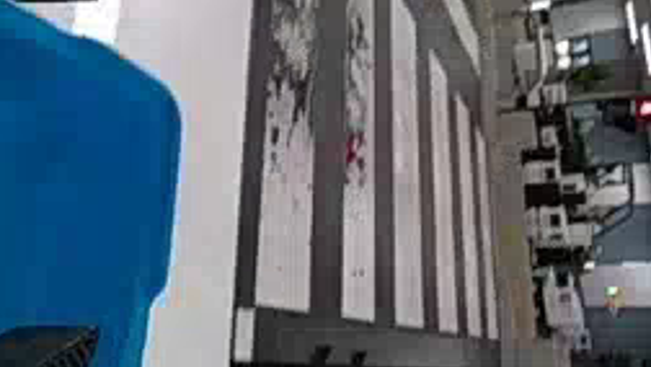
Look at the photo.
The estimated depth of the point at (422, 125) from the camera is 4.07 m.
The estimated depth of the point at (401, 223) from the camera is 3.41 m.
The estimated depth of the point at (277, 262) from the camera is 2.08 m.
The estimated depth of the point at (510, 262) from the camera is 6.49 m.
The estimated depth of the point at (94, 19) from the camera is 0.38 m.
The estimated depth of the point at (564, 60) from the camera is 7.75 m.
